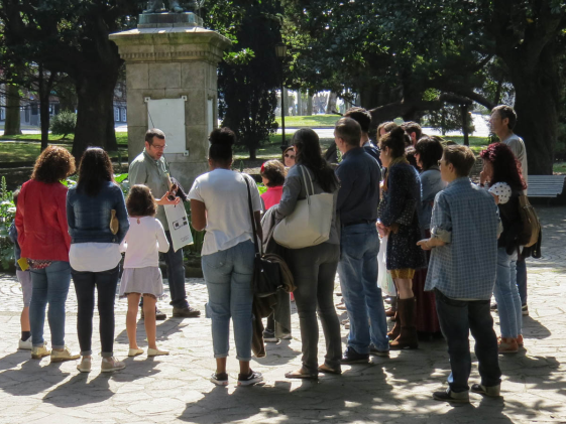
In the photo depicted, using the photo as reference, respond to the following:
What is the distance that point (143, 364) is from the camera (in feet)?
21.6

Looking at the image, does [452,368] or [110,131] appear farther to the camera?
[110,131]

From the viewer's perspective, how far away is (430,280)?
18.4 ft

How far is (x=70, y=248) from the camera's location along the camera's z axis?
6340mm

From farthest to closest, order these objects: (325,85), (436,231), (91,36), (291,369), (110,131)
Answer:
1. (110,131)
2. (325,85)
3. (91,36)
4. (291,369)
5. (436,231)

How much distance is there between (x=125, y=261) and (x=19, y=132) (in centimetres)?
4780

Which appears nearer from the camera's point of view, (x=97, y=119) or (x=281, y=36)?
(x=97, y=119)

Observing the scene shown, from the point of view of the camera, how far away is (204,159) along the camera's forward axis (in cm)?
1168

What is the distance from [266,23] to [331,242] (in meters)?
29.5

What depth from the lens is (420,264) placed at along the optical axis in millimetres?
6711

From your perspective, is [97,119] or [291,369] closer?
[291,369]

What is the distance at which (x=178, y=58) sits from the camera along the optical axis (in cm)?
1143

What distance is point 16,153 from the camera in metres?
34.7

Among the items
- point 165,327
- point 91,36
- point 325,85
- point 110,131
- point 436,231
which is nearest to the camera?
point 436,231

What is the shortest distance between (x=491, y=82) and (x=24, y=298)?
31196mm

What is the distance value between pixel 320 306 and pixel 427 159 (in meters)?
1.71

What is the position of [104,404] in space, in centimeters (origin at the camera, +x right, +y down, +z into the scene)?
(-113, 122, 558)

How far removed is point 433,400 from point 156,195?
3.54 metres

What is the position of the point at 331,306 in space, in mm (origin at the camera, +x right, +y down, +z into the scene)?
(334, 655, 6114)

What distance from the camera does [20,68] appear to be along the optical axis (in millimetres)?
29756

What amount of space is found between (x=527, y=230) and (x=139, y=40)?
6.50 meters

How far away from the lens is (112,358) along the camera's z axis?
251 inches

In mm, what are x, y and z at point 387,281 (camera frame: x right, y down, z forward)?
(894, 593, 7552)
